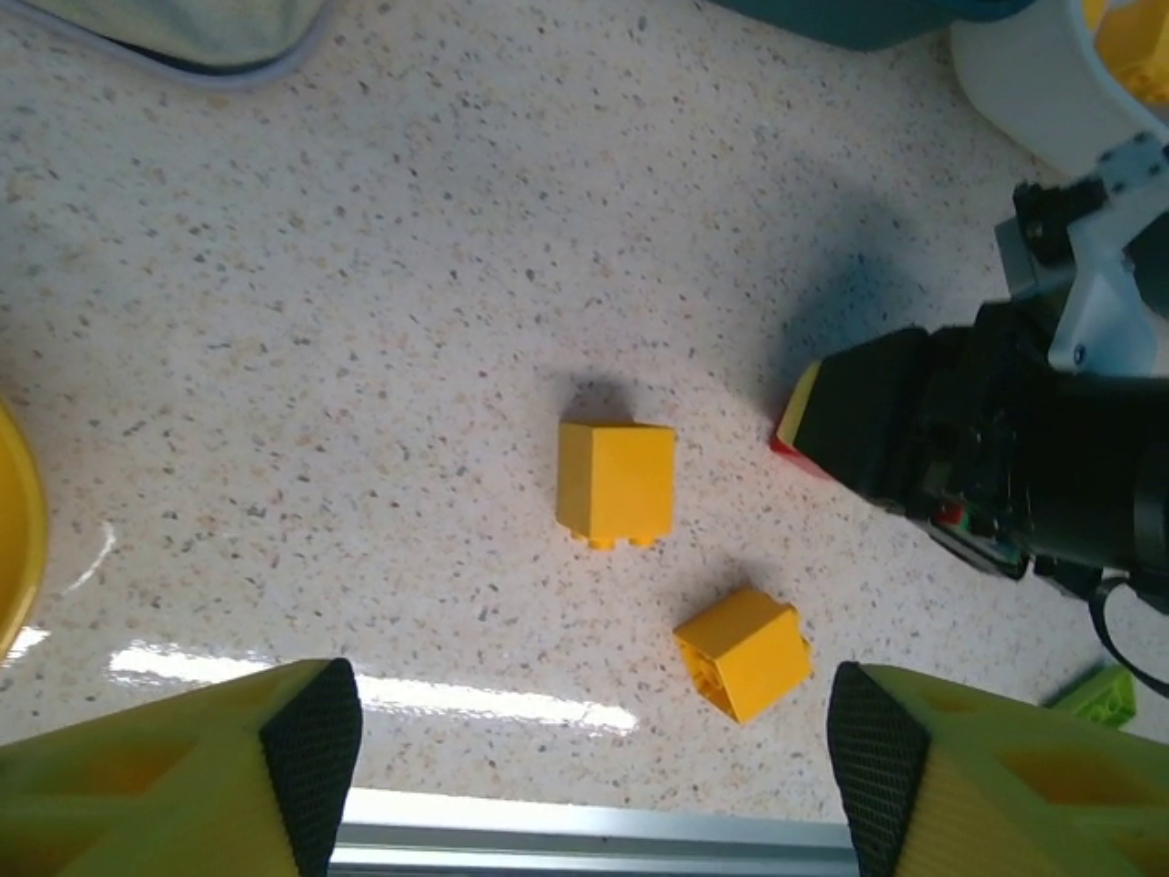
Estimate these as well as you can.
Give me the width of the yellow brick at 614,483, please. 4.2 cm or so.
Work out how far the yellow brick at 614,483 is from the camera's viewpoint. It's about 24.2 cm away.
